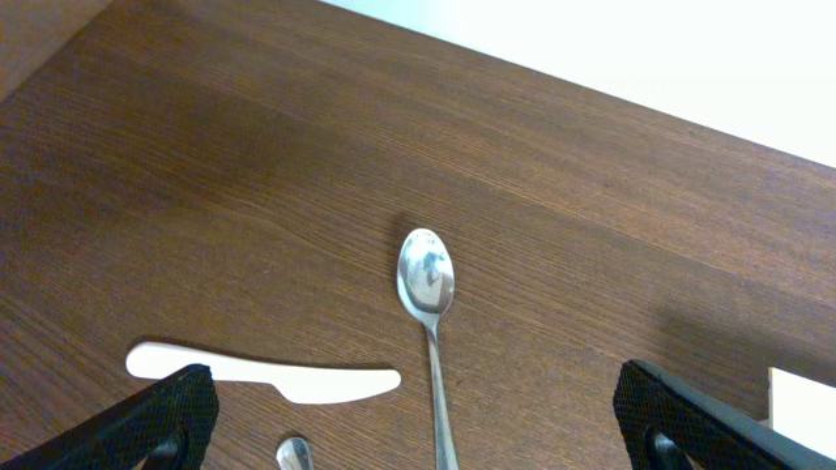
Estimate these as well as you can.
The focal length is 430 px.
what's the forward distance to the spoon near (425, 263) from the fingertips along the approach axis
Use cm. The spoon near (425, 263) is 18.7 cm ahead.
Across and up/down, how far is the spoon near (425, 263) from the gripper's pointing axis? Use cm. To line the gripper up with the spoon near (425, 263) in its own frame, it should move 0.4 cm to the right and 7.5 cm down.
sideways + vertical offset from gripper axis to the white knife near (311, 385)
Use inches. Move the gripper 2.8 in to the left and 5.4 in down.
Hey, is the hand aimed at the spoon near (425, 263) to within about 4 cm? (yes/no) No.
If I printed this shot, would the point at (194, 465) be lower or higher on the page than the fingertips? In the shot, the point at (194, 465) appears lower than the fingertips.
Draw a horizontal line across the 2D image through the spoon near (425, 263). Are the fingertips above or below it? The fingertips appear below the spoon near (425, 263) in the 2D image.
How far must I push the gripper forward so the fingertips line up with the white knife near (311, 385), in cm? 13.4 cm along the approach axis.
